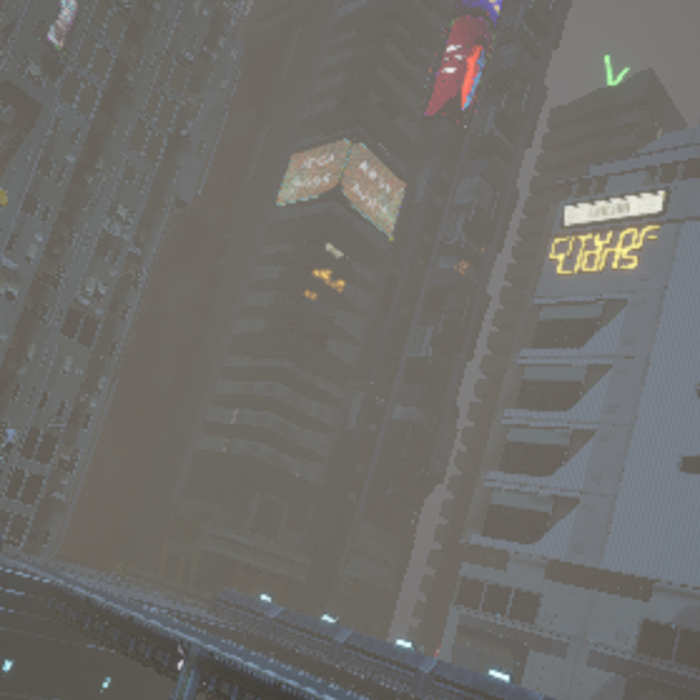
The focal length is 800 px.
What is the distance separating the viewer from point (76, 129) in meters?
56.8

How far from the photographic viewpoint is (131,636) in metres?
34.3

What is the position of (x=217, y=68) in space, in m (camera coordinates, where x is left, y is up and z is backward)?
(11.20, 22.39, -67.85)

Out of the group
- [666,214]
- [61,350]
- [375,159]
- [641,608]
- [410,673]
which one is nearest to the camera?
[410,673]

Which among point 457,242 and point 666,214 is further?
point 457,242

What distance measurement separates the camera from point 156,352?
75.6 meters

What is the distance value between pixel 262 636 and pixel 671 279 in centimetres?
4566

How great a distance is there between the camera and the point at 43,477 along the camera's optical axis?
5387cm

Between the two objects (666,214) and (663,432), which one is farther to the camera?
(666,214)

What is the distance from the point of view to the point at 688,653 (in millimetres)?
57480

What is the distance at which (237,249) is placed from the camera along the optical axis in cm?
8018

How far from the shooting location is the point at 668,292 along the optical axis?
71.1 meters

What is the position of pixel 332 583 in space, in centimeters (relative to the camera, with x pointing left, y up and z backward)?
(176, -2170, -7203)

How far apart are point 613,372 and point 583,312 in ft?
24.5

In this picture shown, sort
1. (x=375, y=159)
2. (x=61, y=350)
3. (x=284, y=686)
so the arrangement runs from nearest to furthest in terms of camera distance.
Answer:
(x=284, y=686)
(x=61, y=350)
(x=375, y=159)

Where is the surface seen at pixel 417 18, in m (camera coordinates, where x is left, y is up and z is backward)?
(-6.07, 32.12, -85.93)

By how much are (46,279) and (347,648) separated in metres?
33.1

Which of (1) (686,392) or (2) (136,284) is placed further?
(1) (686,392)

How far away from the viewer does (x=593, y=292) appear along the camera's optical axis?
7560 cm

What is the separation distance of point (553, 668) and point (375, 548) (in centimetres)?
2007

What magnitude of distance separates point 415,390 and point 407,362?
3.35 meters

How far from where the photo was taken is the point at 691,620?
191 ft

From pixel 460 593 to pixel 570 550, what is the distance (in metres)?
10.6
